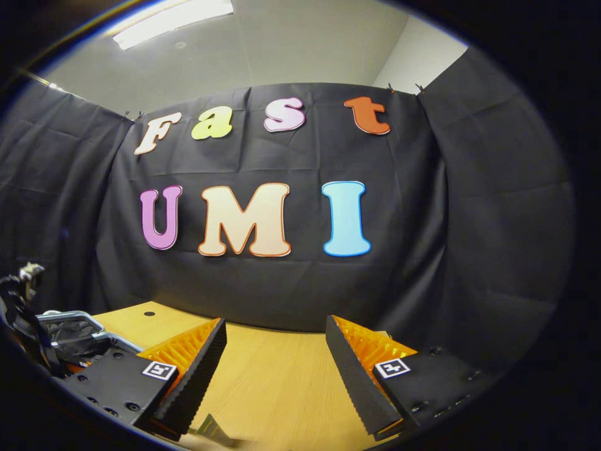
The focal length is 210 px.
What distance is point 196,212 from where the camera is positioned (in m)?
0.73

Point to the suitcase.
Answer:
(74, 326)

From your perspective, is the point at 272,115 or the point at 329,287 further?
the point at 272,115

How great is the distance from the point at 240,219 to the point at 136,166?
0.74 m

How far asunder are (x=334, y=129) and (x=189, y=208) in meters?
0.72

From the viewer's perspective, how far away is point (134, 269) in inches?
27.51

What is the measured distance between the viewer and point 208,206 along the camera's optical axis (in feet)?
2.40

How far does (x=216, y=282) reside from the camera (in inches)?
27.54

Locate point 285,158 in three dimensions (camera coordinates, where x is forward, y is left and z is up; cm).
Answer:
(75.9, 5.6, 30.2)

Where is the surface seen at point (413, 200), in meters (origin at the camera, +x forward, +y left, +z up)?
(0.714, -0.458, 0.117)

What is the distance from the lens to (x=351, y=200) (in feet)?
2.36

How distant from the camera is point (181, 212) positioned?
2.380 ft

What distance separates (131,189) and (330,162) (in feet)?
3.24

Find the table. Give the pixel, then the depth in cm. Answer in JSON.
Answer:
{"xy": [277, 376], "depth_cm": 38.4}

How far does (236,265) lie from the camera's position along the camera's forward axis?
0.70m

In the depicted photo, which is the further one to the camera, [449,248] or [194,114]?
[194,114]

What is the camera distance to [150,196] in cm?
72.6

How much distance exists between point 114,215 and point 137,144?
19.88 inches
